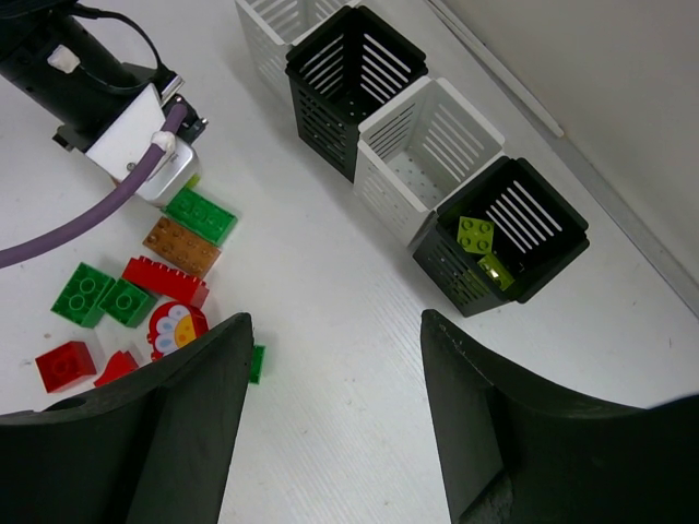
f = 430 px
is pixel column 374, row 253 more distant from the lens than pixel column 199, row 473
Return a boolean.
True
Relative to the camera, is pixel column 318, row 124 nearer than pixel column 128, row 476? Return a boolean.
False
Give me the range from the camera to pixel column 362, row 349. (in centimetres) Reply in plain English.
From where the picture was taken, pixel column 362, row 349 is about 37.9 centimeters away.
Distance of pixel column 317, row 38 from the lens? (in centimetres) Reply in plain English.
Looking through the camera, pixel column 317, row 38 is about 32.5 centimeters away.
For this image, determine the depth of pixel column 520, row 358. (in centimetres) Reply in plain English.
Seen from the camera, pixel column 520, row 358 lies at a depth of 38.0 centimeters.
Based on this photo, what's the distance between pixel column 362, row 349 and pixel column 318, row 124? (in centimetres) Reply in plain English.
Going straight from pixel column 362, row 349 to pixel column 318, row 124 covers 19.6 centimeters.
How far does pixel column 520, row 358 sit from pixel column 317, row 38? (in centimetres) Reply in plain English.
Measured in 3D, the distance from pixel column 317, row 38 to pixel column 520, row 358 is 31.4 centimeters.
